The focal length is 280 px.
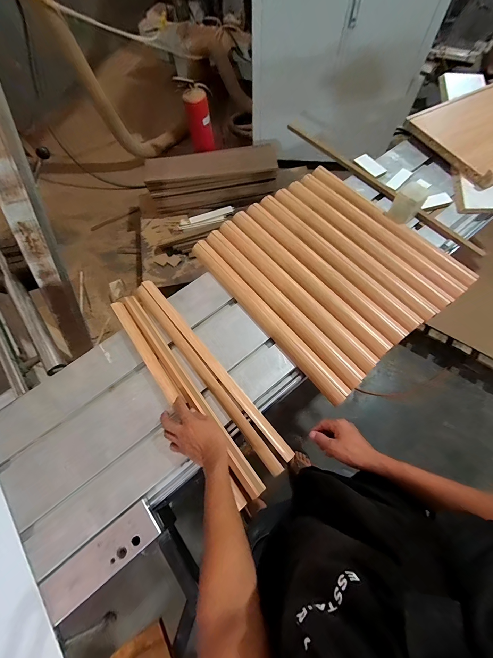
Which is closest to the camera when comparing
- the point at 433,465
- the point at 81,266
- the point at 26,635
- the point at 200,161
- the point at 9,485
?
the point at 26,635

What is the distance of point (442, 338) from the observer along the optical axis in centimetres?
141.2

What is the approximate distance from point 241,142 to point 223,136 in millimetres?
153

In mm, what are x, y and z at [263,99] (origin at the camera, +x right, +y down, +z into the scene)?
(107, -1455, 1755)

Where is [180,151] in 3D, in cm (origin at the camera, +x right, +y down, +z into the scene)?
(-54.4, -146.6, 229.2)

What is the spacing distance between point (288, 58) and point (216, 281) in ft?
5.413

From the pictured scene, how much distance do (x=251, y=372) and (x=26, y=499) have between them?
524 millimetres

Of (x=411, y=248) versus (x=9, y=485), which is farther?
(x=411, y=248)

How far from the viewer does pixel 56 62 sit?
1537 millimetres

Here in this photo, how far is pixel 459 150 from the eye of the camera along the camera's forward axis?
4.622ft

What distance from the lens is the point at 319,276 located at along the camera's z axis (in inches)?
28.57

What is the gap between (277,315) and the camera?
0.688 metres

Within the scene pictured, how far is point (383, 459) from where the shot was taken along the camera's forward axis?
46.4cm

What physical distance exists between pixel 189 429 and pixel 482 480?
142.6cm

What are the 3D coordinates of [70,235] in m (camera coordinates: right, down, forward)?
(-1.233, -0.655, 1.946)

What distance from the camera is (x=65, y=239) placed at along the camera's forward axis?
192.9 cm

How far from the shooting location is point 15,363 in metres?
0.702

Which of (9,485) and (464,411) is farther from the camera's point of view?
(464,411)

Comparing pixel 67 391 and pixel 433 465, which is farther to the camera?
pixel 433 465

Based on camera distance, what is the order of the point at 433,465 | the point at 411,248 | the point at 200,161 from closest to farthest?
the point at 411,248 < the point at 433,465 < the point at 200,161

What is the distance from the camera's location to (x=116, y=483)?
57.1 centimetres

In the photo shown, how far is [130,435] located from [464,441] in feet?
4.947

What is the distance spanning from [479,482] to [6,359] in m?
1.819
